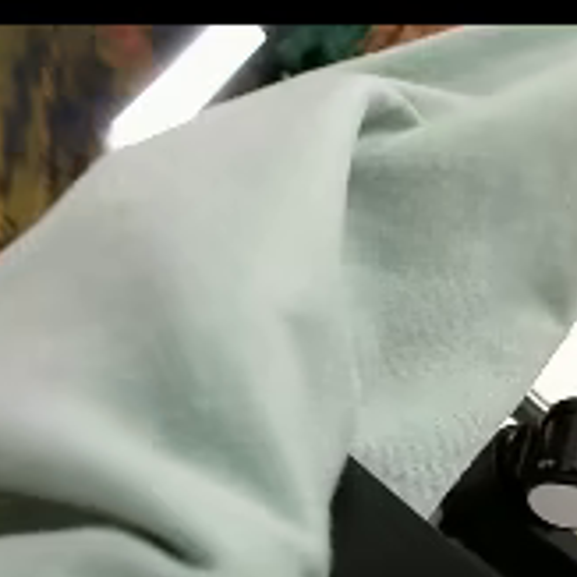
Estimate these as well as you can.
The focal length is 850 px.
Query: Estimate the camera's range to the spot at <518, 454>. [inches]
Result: 27
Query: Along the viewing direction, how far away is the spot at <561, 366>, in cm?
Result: 94
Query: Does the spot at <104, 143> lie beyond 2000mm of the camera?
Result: No.
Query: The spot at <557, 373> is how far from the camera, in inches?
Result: 36
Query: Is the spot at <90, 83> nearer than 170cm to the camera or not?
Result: Yes.
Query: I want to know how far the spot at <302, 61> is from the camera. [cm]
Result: 89
